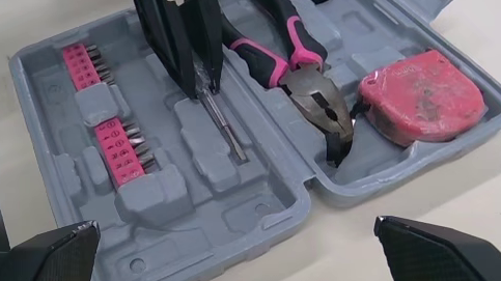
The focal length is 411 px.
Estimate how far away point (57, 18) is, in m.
0.33
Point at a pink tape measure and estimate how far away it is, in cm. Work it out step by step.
Position in the image: (418, 99)
Endpoints: (373, 125), (468, 78)
Span in pixels = √((468 − 373)² + (125 − 78)²) = 106 px
Real span ≈ 5.9 cm
Distance from the camera = focal length × real span / span in pixels = 411 × 5.9 / 106 = 22.9 cm
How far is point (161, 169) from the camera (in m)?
0.23
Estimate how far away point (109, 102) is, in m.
0.25
